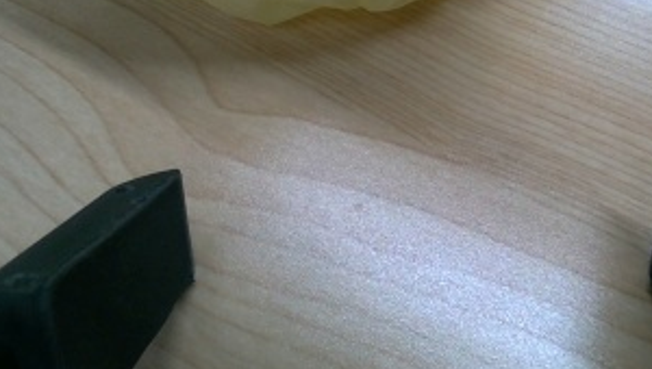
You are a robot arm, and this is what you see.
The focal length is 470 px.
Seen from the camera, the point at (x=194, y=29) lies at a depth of five inches.
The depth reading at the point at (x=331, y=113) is four inches.
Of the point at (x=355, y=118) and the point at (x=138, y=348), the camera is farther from the point at (x=355, y=118).
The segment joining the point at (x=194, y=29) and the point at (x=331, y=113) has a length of two inches.
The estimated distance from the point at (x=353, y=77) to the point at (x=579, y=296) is three inches.
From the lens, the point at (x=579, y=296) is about four inches away.
